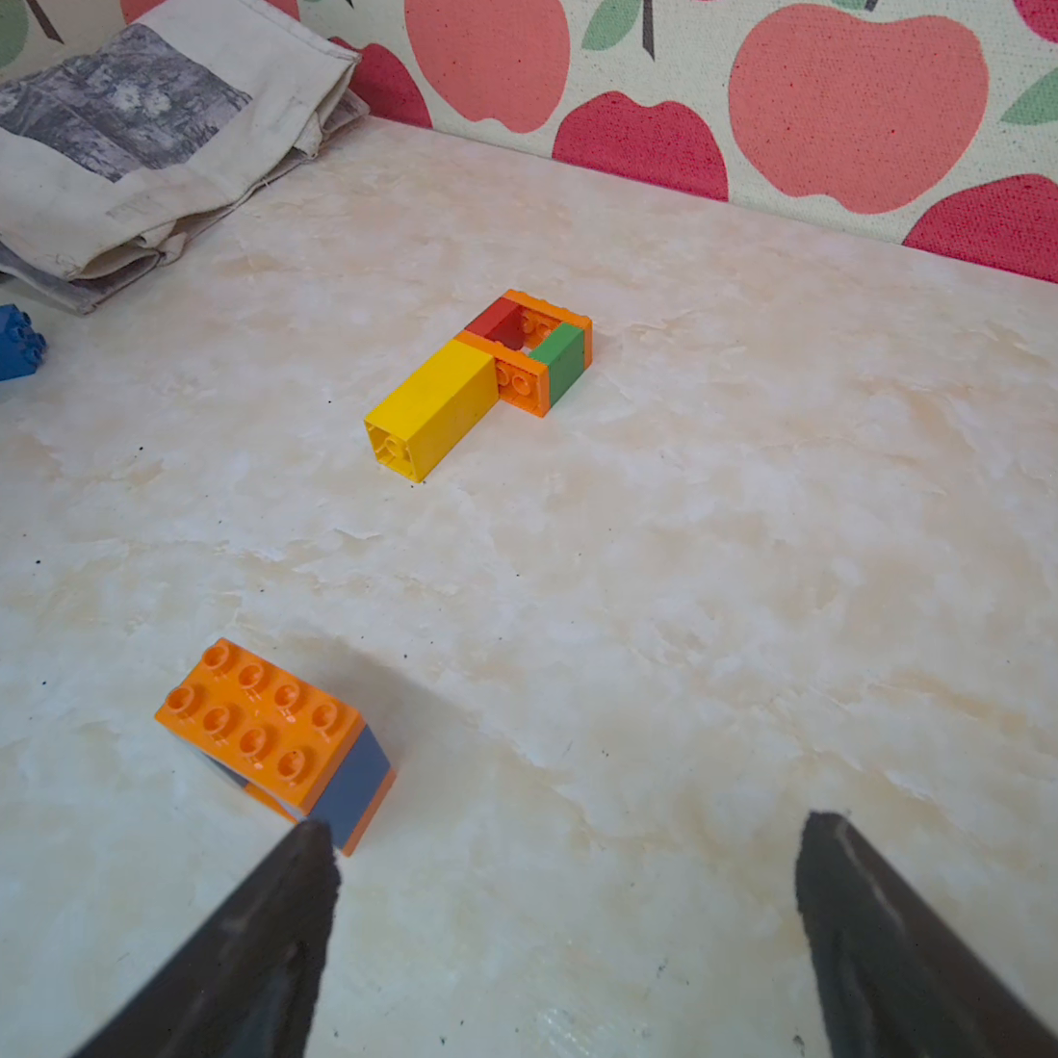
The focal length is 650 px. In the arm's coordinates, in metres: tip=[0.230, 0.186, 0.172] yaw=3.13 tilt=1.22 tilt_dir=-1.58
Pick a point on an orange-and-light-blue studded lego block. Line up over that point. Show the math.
Orange-and-light-blue studded lego block: pixel (270, 733)
Where the gripper would land: (576, 1016)
Error right in the picture ~ -0.100 m
Error up in the picture ~ 0.064 m
Picture right, in the arm's axes = (cos(yaw), sin(yaw)) = (cos(3.13), sin(3.13)) = (-1.000, 0.012)
Picture up, in the arm's axes = (-sin(yaw), cos(yaw)) = (-0.012, -1.000)
Move = error right * picture right + error up * picture up = -0.100 * (-1.000, 0.012) + 0.064 * (-0.012, -1.000) = (0.099, -0.065) m
New position = tip + move = (0.230, 0.186) + (0.099, -0.065) = (0.329, 0.121) m
Length of the move = sqrt(0.099**2 + (-0.065)**2) = 0.118 m
Lined up before moving (within 0.02 m)? 0.118 >= 0.02, so no
